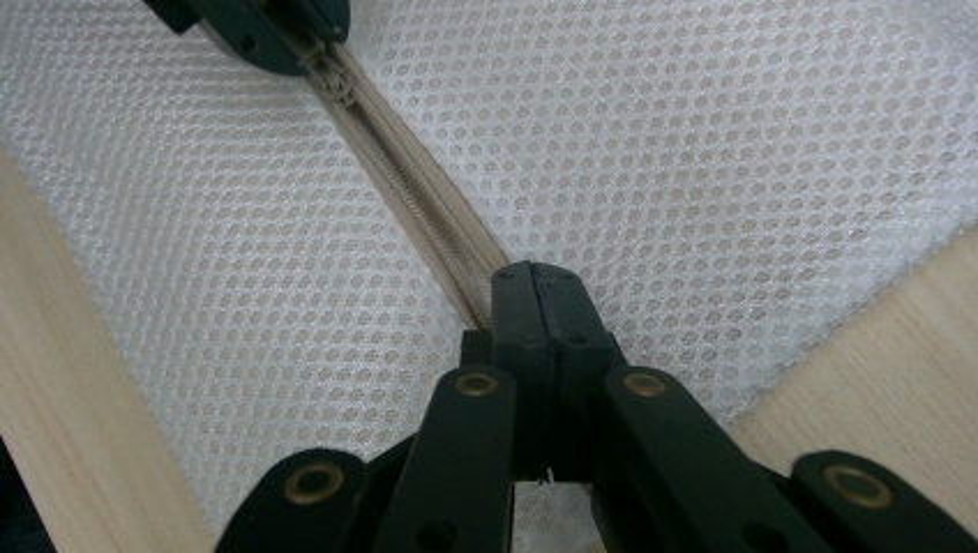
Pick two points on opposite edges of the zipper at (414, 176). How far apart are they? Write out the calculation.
Actual size: about 1.4 cm
Edges: (384, 197), (434, 164)
Size in pixels = sqrt((434 - 384)^2 + (197 - 164)^2) = 60 px
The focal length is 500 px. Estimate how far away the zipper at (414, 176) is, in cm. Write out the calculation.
Depth = focal length * actual size / size in pixels = 500 * 1.4 / 60 = 11.7 cm
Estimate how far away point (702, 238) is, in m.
0.109
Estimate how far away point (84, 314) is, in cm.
12.4
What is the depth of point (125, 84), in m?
0.131
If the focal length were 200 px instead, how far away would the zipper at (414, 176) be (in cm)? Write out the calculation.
Depth = focal length * actual size / size in pixels = 200 * 1.4 / 60 = 4.7 cm
